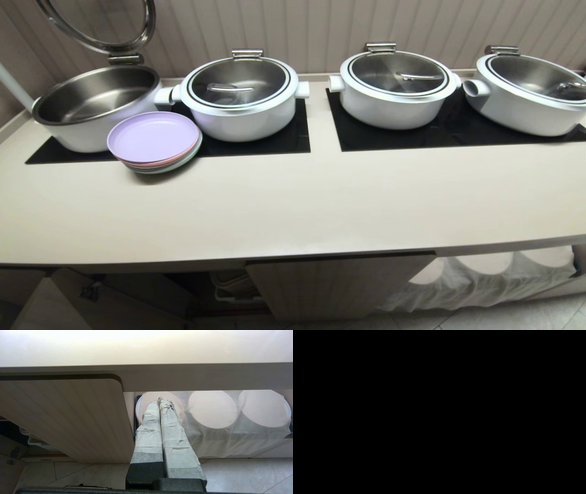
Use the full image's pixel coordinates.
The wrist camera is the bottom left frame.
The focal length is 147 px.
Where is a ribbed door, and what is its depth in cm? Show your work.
Location: (68, 421)
Endpoints: (9, 420), (128, 418)
Span in pixels = √((128 - 9)² + (420 - 418)²) = 119 px
Physical span ≈ 39.7 cm
Depth = focal length · physical span / span in pixels = 147 · 39.7 / 119 = 49.0 cm
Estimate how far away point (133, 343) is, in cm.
33.8
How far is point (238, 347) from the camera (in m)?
0.328
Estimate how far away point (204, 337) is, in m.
0.351
